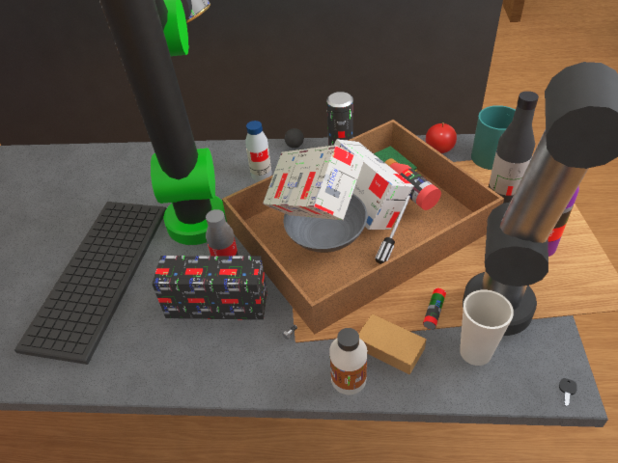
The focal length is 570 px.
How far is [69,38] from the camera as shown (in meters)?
1.45

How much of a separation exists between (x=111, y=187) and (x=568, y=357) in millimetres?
920

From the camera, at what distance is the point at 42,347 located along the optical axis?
903 mm

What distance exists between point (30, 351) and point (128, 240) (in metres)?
0.26

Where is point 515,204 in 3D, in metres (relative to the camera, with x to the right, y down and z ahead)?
(0.269, -0.035, 0.752)

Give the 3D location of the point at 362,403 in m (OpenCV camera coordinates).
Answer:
(0.078, 0.250, 0.827)

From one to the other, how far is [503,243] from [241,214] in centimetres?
50.2

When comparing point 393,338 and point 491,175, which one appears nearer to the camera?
point 393,338

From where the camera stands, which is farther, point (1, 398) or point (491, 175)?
point (491, 175)

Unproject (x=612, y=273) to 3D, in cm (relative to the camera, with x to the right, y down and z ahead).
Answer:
(50.6, 7.0, 96.5)

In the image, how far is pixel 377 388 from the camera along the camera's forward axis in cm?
84.3

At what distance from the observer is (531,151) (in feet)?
3.25

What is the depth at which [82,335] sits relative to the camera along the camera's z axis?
36.04 inches

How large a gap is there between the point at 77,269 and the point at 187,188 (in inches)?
10.11

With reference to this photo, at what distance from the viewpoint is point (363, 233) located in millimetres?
1055

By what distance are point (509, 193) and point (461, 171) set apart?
0.10 m

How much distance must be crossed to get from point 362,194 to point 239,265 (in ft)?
0.89

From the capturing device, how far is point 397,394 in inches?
32.83

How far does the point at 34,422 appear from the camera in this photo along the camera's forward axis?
5.015 ft

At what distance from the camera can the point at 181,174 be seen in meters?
0.96
